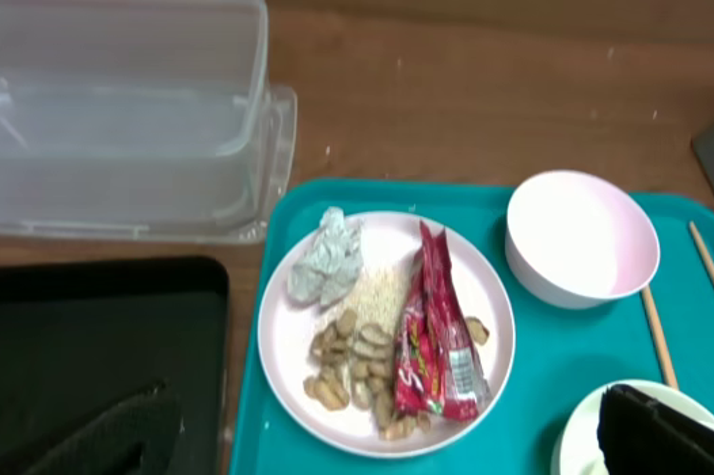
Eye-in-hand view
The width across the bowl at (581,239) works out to 12 cm.
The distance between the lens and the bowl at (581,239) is 39 cm.
